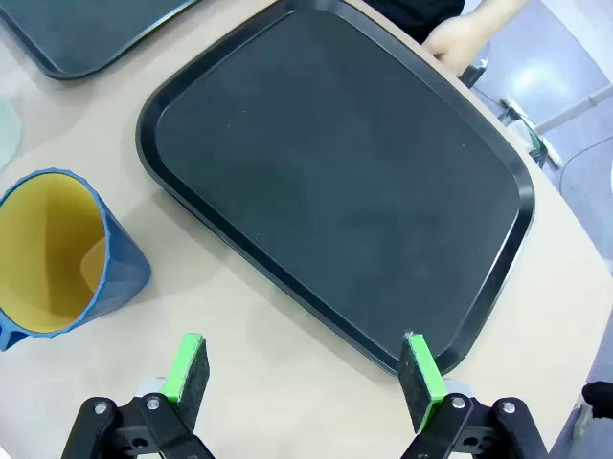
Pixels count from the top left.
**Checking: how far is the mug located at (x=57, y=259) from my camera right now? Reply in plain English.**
I'd estimate 18.8cm.

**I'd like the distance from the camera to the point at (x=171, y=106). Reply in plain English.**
Approximately 26.1cm.

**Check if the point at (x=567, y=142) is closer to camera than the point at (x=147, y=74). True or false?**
False

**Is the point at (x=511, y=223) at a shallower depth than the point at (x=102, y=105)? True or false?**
False

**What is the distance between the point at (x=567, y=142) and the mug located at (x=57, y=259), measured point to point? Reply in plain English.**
Around 230.6cm, point to point.

